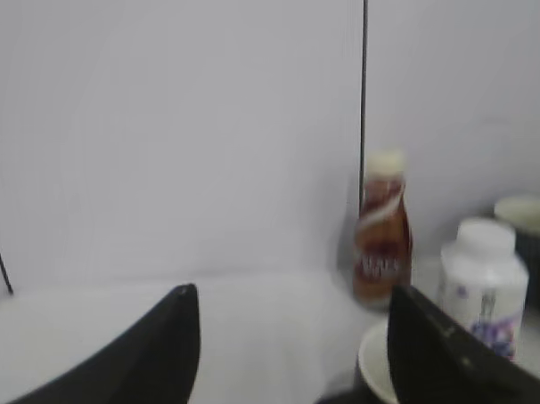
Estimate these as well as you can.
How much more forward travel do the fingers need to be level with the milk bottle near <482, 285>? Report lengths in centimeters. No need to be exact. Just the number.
18

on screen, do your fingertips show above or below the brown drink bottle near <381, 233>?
below

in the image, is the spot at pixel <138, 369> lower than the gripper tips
yes

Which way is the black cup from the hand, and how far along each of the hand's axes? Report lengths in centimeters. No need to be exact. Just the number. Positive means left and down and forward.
[-5, 11, 10]

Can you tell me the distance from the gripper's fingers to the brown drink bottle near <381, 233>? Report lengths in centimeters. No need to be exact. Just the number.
30

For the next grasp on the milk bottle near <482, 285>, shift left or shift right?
right

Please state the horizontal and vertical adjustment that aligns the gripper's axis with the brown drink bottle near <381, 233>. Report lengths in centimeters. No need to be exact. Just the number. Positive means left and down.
[-9, 10]

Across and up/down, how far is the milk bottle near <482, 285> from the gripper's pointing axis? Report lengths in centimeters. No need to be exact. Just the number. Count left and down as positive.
[-14, 10]

